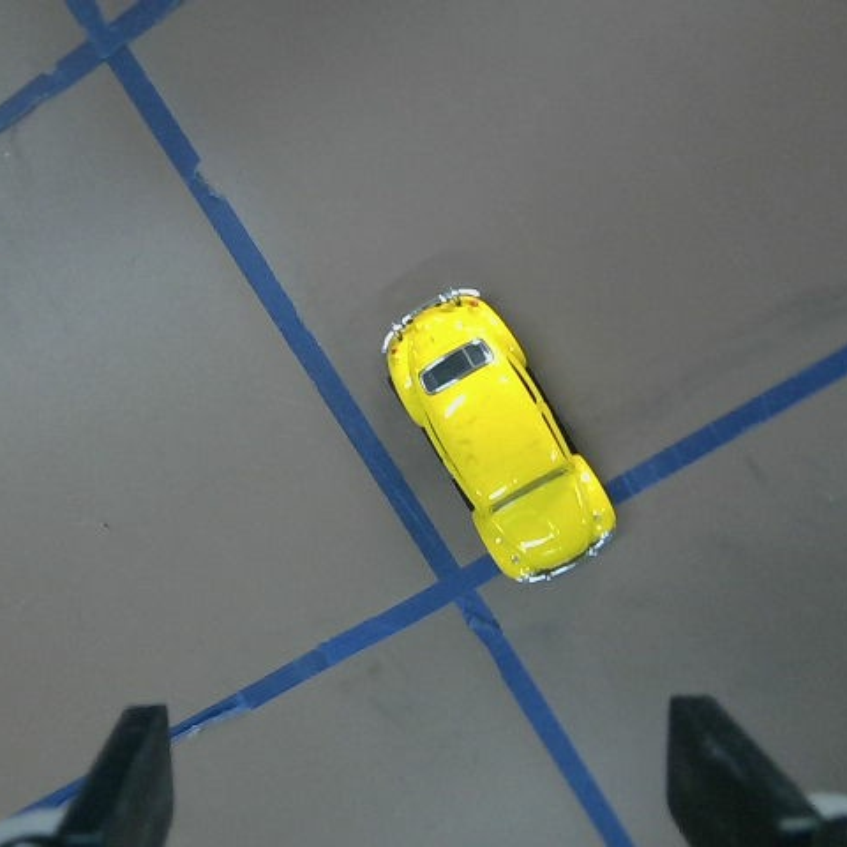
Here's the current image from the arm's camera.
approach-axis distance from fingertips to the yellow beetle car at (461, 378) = 5.0 inches.
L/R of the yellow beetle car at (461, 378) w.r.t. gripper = Right.
